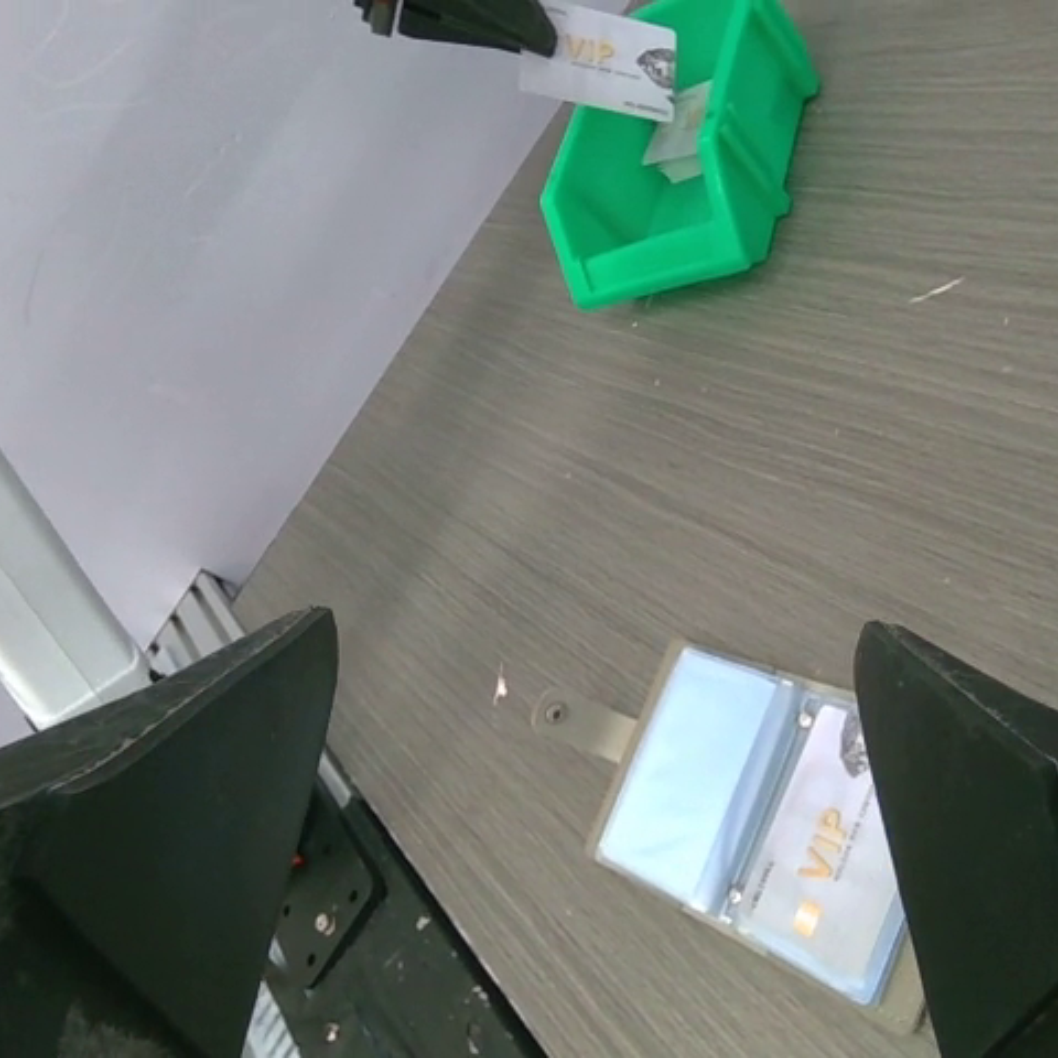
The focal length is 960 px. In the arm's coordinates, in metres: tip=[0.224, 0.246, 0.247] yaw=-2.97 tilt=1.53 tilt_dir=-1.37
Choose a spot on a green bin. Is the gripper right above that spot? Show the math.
Green bin: at (629, 254)
Going straight down, the gripper lands at: (1054, 932)
Error right in the picture ≈ -0.113 m
Error up in the picture ≈ 0.363 m
Picture right, in the arm's axes = (cos(yaw), sin(yaw)) = (cos(-2.97), sin(-2.97)) = (-0.985, -0.171)
Picture up, in the arm's axes = (-sin(yaw), cos(yaw)) = (0.171, -0.985)
Move = error right × picture right + error up × picture up = -0.113 × (-0.985, -0.171) + 0.363 × (0.171, -0.985) = (0.173, -0.338) m
Goal = tip + move = (0.224, 0.246) + (0.173, -0.338) = (0.397, -0.092) m
Distance to move = √(0.173² + (-0.338)²) = 0.380 m
Lined up (within 0.02 m)? 0.380 ≥ 0.02, so no
